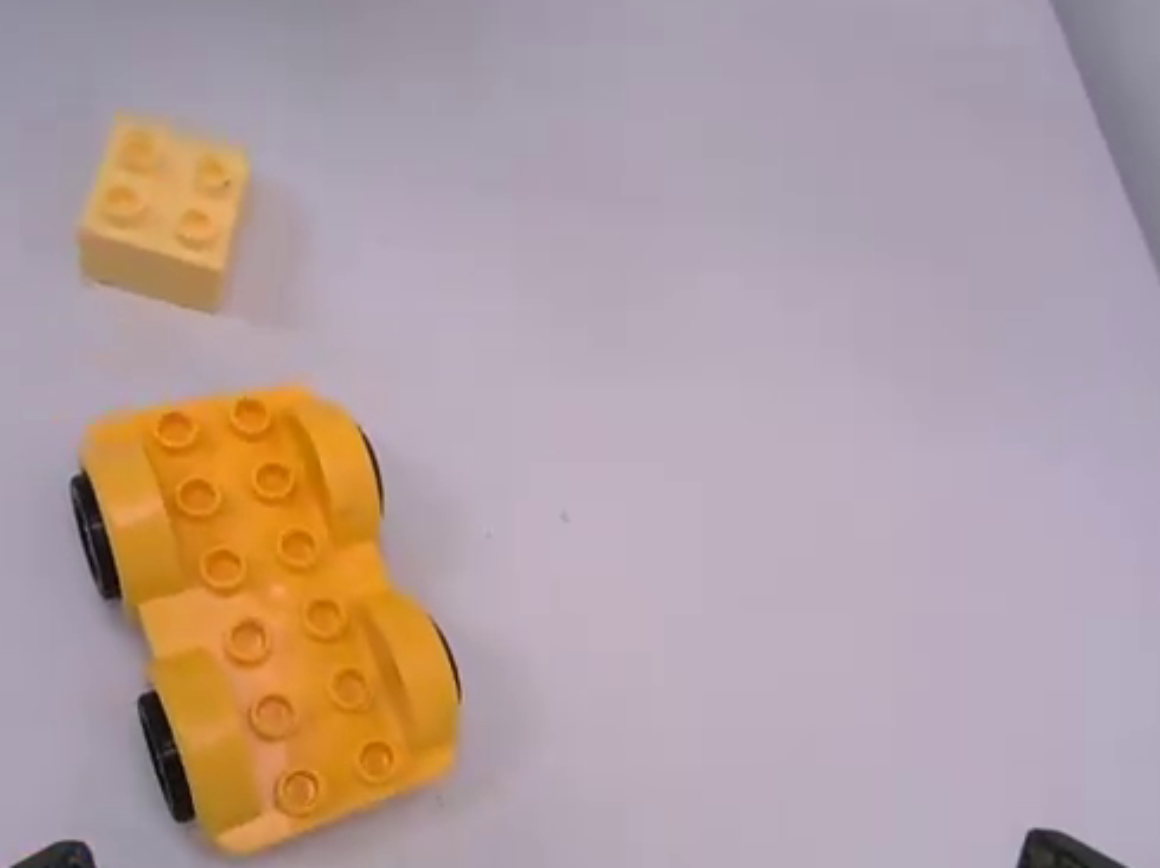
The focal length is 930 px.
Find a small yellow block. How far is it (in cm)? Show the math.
Position in the image: (160, 214)
Edge pixels: (142, 293), (187, 135)
Size in pixels = sqrt((187 - 142)**2 + (293 - 135)**2) = 164 px
Actual size ~ 4.0 cm
Distance = focal length * actual size / size in pixels = 930 * 4.0 / 164 = 22.7 cm
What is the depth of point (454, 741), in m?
0.198
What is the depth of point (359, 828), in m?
0.205
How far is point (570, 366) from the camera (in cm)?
27.2
